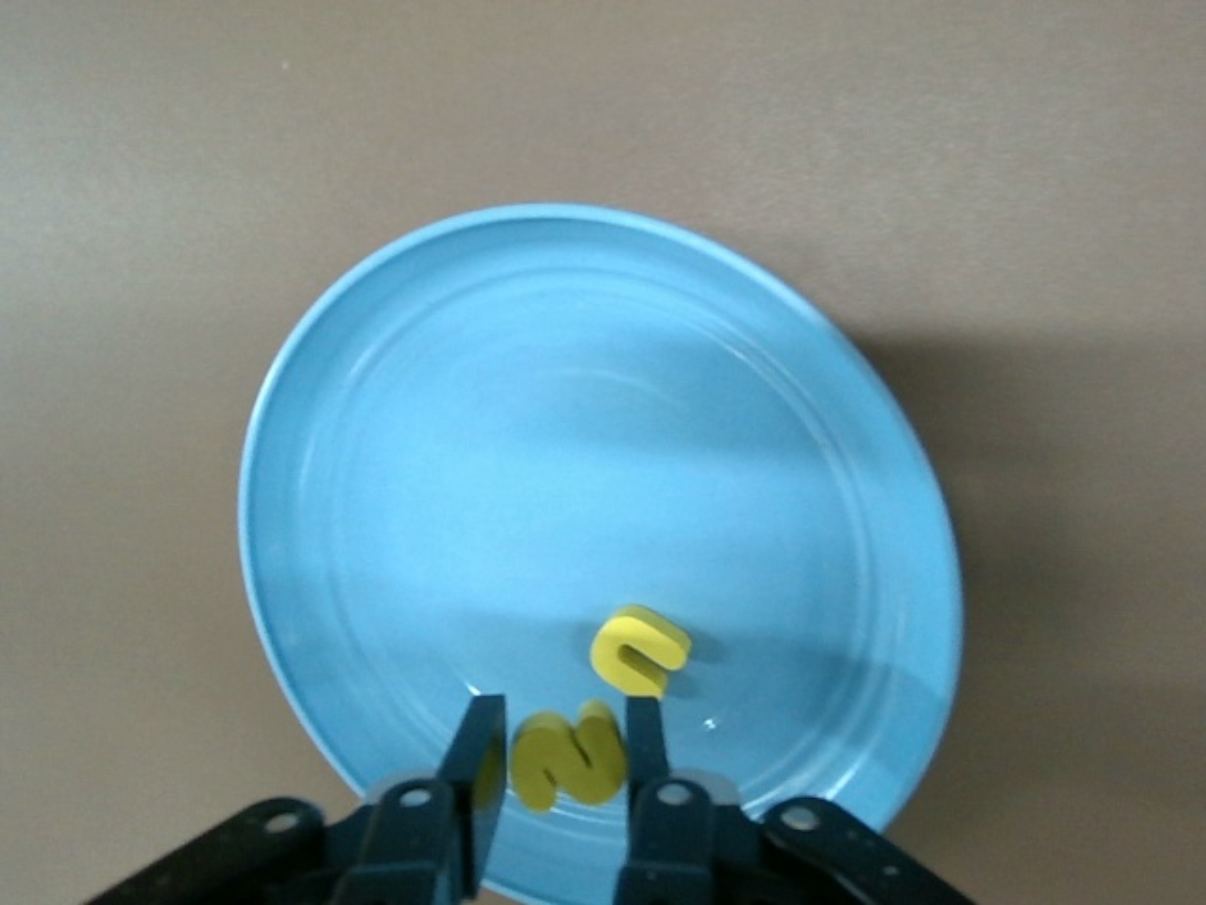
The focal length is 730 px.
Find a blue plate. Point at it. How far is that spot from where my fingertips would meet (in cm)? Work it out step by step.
Where the fingertips would meet: at (563, 737), depth ≈ 16.4 cm
Blue plate: at (551, 415), depth ≈ 19.5 cm
Forward = object depth - fingertip depth = 19.5 - 16.4 = 3.1 cm
Right of the fingertips ≈ -0.5 cm
Down from the fingertips ≈ -7.4 cm
Straight-line distance = sqrt(forward^2 + right^2 + down^2) = sqrt(3.1^2 + (-0.5)^2 + (-7.4)^2) = 8.0 cm
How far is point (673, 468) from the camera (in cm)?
18.8
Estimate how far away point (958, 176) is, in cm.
16.1
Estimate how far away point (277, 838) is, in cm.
10.5
